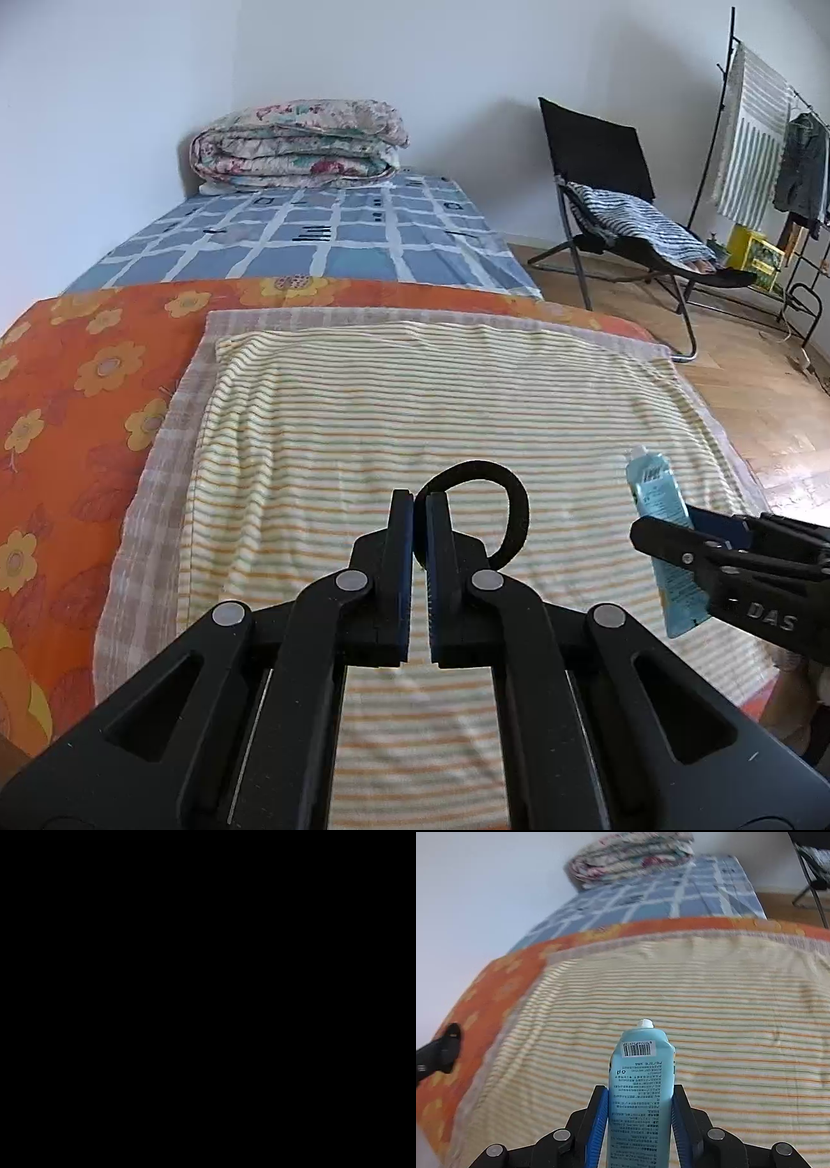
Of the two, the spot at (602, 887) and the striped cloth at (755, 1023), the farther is the spot at (602, 887).
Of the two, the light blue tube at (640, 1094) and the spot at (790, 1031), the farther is the spot at (790, 1031).
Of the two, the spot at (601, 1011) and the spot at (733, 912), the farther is the spot at (733, 912).
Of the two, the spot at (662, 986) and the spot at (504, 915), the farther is the spot at (504, 915).
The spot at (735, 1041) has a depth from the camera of 21.8 centimeters.
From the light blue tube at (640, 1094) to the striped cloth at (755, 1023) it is 18.6 centimeters.
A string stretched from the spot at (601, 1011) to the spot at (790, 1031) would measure 24.5 centimeters.
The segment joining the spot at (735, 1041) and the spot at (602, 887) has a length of 123.2 centimeters.
